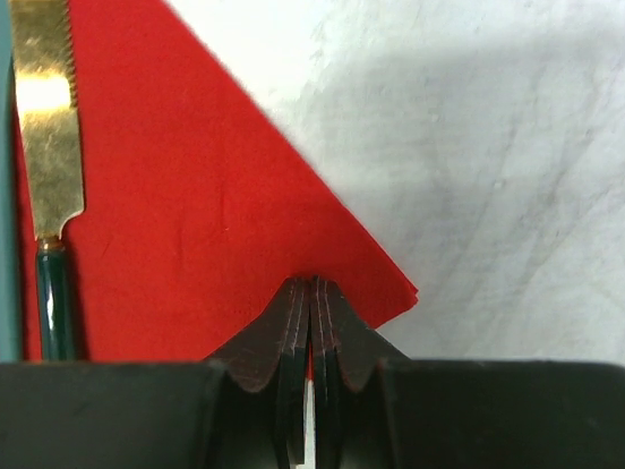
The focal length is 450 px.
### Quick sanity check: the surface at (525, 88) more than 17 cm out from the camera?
no

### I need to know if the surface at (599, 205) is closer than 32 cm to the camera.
yes

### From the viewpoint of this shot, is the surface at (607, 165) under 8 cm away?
no

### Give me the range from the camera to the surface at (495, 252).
14.5 cm

